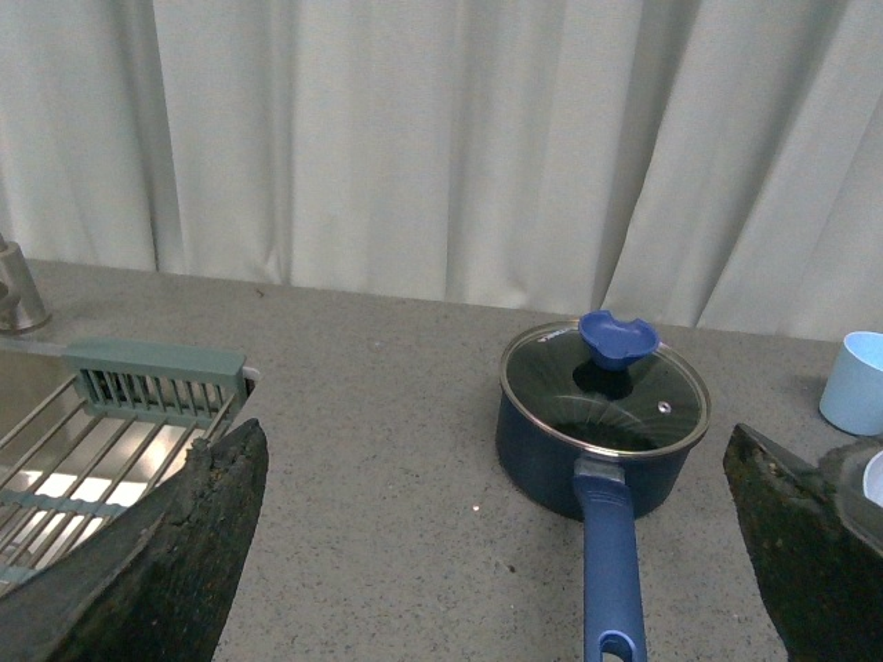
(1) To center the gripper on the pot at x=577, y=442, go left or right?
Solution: I'd say right.
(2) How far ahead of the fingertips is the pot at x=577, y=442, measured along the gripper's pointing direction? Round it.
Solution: Around 9 inches to go.
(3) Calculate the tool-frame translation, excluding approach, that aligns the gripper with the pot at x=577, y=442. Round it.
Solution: Move 3 inches right and 8 inches down.
